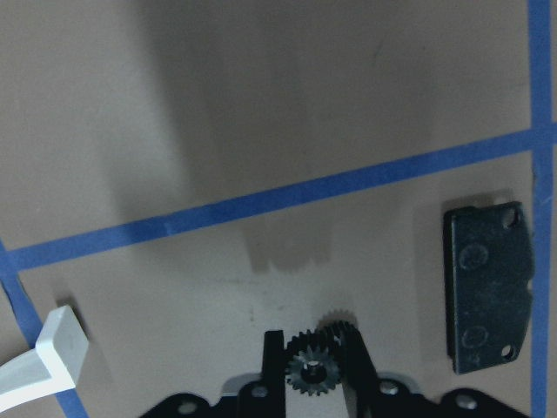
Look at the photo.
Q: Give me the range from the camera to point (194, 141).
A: 16.2 cm
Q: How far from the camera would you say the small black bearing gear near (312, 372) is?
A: 15.2 cm
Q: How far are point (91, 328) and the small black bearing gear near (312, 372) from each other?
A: 10.2 cm
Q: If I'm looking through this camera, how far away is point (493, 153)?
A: 18.0 cm
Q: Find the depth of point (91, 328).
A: 18.2 cm
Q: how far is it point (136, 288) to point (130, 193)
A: 4.4 cm
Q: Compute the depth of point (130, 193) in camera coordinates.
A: 16.5 cm
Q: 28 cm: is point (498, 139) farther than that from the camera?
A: no
